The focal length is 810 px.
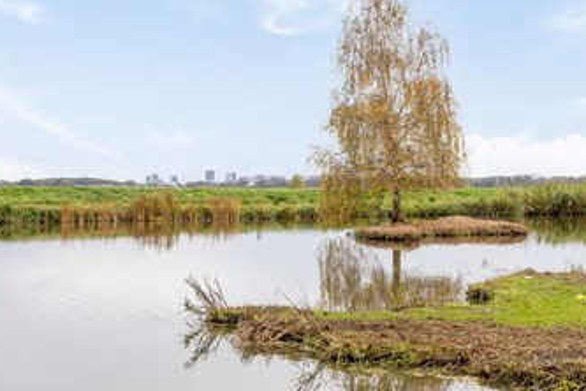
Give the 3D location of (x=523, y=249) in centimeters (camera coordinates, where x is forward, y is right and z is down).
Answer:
(2496, 720, 169)

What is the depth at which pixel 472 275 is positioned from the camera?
58.0 feet

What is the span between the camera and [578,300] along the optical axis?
1226 centimetres

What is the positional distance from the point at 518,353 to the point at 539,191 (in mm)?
37807

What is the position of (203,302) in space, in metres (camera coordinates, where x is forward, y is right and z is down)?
(12.90, -1.37, 1.65)

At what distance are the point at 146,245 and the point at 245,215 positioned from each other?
679 inches

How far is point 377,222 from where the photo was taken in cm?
4204

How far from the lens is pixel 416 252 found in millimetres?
24715

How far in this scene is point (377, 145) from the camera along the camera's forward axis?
3323 cm

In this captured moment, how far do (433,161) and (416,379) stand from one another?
25.1m

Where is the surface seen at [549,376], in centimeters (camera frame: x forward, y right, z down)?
(797, 256, 180)

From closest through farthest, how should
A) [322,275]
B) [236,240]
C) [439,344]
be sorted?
[439,344]
[322,275]
[236,240]

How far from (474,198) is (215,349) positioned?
38641 mm

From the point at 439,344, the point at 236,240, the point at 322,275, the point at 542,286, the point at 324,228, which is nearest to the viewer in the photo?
the point at 439,344

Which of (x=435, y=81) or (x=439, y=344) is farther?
(x=435, y=81)

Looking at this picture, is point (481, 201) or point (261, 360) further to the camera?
point (481, 201)

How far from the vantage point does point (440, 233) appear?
32.1m

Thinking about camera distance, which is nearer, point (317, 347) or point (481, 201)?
point (317, 347)

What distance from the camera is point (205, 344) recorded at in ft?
35.8

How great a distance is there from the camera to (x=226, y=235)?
32994 mm

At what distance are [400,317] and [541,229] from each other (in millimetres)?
25500

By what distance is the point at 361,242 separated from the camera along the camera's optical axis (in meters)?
29.5

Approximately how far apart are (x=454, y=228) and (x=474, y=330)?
22.7 m
